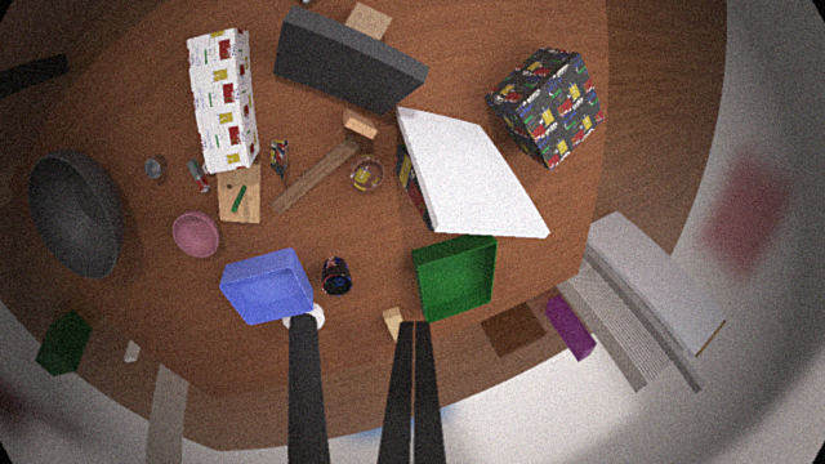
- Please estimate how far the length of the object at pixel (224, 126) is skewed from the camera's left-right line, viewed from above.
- 87°.
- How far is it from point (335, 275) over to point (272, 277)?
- 0.12 metres.
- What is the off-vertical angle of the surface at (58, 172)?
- 39°.
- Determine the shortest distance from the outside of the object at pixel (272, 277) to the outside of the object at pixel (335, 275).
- 0.03 metres.
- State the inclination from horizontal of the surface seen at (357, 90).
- 55°.
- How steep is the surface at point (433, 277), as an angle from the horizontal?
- 0°.
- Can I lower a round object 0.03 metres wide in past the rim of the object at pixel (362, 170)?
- Yes.
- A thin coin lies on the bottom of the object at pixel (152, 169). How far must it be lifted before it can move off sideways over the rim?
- 0.02 metres.
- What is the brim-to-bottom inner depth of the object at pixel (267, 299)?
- 0.05 metres.
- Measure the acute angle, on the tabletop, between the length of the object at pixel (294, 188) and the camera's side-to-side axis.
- 32°.
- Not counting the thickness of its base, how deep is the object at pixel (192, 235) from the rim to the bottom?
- 0.03 metres.
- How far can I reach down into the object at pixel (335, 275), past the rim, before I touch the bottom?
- 0.05 metres.
